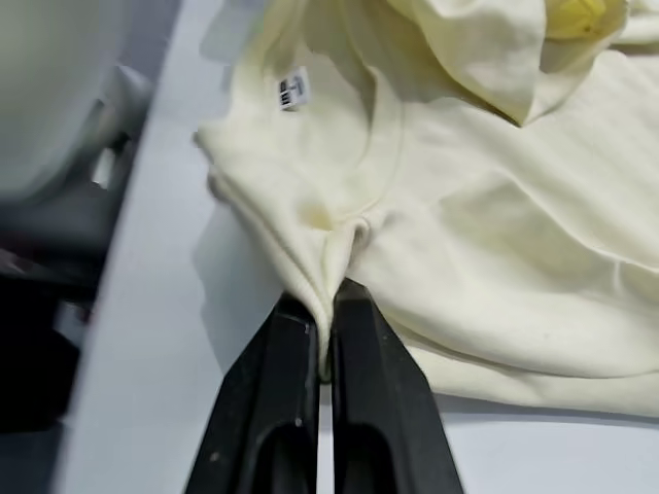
In the real world, how wide is the small label seen at 293,87?
=> Roughly 14 millimeters
